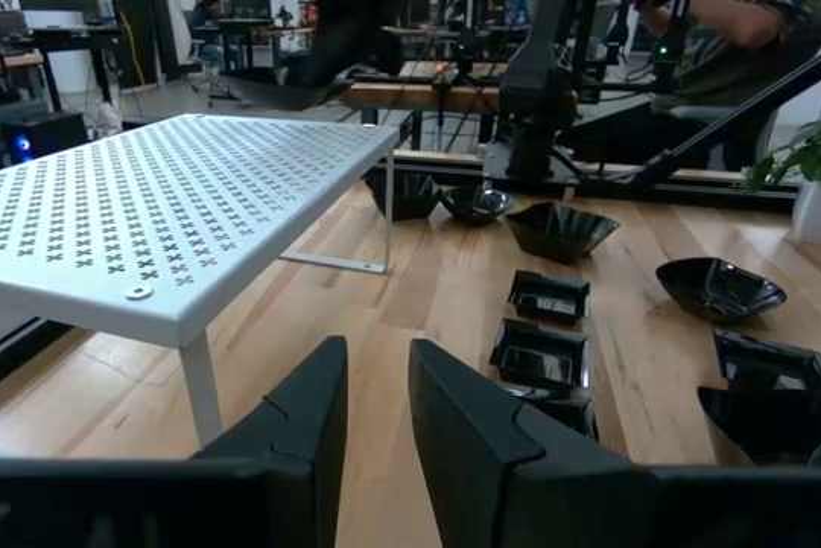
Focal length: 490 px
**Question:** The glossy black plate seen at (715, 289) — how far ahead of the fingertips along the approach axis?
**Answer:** About 29.5 cm, forward only.

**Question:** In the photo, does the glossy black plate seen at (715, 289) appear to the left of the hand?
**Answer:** No.

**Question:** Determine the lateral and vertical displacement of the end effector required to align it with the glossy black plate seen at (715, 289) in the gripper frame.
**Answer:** Move 30.9 cm to the right and 9.6 cm down.

